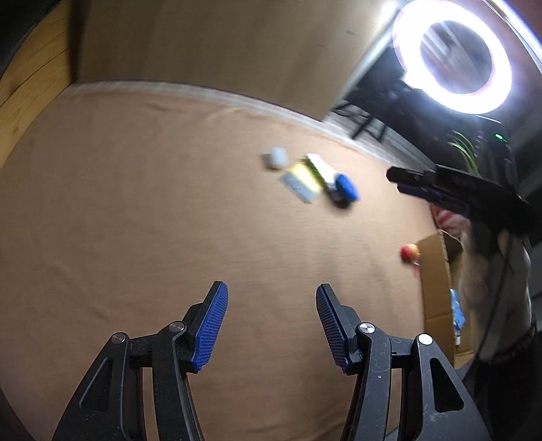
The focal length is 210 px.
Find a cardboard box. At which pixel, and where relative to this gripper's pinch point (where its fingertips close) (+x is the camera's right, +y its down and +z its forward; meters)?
(437, 292), offset (0.282, 0.069, 0.130)

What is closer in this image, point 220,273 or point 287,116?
point 220,273

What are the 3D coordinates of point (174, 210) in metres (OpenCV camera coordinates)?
(-0.097, -0.020, 0.189)

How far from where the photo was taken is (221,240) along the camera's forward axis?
196 mm

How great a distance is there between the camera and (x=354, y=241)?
0.27 meters

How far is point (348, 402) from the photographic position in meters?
0.17

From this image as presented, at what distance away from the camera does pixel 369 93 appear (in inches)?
15.00

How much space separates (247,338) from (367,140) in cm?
50.0

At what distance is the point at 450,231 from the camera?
395 millimetres

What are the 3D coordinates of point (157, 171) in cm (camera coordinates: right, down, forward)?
(-12.6, -6.5, 19.8)

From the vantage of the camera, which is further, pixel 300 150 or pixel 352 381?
pixel 300 150

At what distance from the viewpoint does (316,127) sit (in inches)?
14.47

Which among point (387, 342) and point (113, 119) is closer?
point (387, 342)

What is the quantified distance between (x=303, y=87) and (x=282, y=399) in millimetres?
464

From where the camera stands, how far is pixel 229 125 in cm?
27.1

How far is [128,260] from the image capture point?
0.15 metres

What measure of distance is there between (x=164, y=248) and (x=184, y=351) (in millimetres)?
127

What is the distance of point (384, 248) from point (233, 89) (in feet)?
1.23

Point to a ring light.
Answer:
(454, 56)
